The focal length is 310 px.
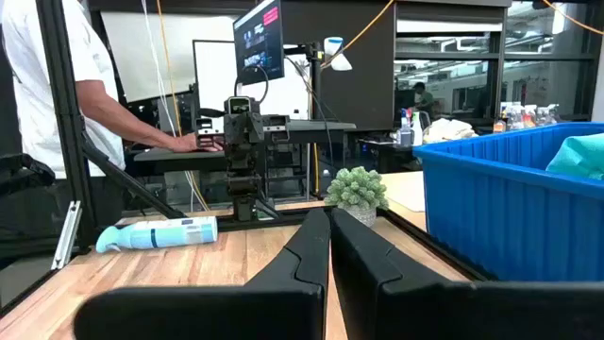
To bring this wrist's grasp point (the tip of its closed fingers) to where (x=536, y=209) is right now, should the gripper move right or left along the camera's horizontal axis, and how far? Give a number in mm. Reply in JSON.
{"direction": "right", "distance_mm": 304}

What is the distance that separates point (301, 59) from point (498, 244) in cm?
125.6

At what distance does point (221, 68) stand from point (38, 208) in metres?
2.692

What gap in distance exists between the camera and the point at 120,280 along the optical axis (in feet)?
1.775

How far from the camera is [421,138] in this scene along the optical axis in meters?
2.361

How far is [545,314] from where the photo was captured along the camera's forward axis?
0.035m

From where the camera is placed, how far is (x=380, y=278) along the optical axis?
0.059 m

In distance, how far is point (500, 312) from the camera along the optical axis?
0.035 metres

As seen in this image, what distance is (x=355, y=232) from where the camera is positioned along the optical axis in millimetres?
82

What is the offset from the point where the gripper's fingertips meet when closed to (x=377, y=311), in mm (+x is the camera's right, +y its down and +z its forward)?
(4, 9, -50)

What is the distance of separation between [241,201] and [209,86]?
2.703 m

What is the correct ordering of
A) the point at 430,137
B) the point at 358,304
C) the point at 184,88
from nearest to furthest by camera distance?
the point at 358,304 < the point at 430,137 < the point at 184,88

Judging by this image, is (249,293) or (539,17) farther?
(539,17)

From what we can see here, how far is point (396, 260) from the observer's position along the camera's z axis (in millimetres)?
67

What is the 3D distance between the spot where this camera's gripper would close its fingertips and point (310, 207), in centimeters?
78.5

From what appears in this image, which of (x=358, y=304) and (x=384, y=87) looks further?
(x=384, y=87)

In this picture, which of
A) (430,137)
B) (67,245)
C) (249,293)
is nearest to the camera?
(249,293)

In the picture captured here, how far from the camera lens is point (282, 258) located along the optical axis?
0.219 ft

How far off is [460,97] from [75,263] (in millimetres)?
4480

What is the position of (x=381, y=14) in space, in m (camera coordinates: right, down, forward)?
(0.906, -1.786, 3.472)

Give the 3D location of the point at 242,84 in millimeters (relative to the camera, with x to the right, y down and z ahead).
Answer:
(-314, -453, 1596)

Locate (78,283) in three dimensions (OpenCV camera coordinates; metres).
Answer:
(-0.393, 0.197, 0.533)

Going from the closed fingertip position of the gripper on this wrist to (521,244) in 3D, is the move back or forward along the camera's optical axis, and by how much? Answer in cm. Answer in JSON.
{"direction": "forward", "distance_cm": 33.0}

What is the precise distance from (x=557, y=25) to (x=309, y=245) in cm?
580.4

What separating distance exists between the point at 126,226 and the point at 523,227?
0.772 meters

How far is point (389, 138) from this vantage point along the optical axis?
2.817 m

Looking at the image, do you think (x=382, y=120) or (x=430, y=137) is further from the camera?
(x=382, y=120)
